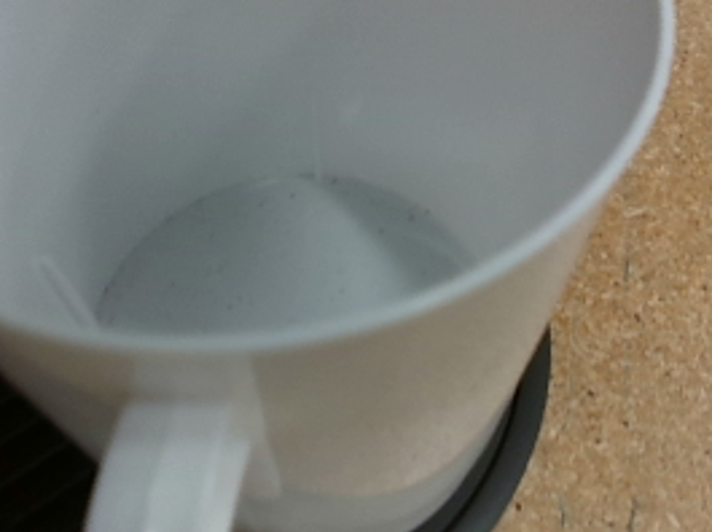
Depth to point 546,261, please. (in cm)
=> 6.0 cm
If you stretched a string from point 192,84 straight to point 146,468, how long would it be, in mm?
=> 90 mm
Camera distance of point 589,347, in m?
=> 0.174 m
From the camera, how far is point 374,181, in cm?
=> 15.0 cm
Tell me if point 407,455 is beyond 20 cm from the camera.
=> No
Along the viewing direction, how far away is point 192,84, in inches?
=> 5.3 in
